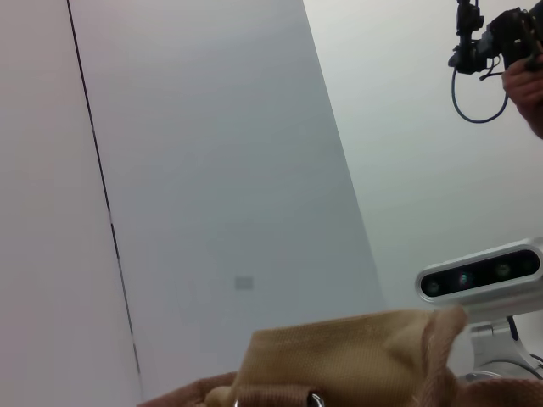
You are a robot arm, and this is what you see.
> What depth does the camera see the point at <407, 257> at? Measure in feet. A rough figure will do.
6ft
> How much farther from the viewer is the point at <503, 153> than the point at <44, 141>? Measure in feet. A rough figure will do.
3ft
> What's the 3D distance the point at <503, 153> to the point at <378, 251>? Measure in feet. A rough figure will do.
2ft
> Tell me how far into the scene the point at <348, 108> sits, measured from the camera. Measure in feet. A rough figure will do.
7ft
> Give the depth of the point at <378, 251> relative to the camera. Measure in feet. A rough figure will do.
6ft
> If you measured from the camera, would the point at <388, 120> or the point at <320, 292> be closer?
the point at <320, 292>
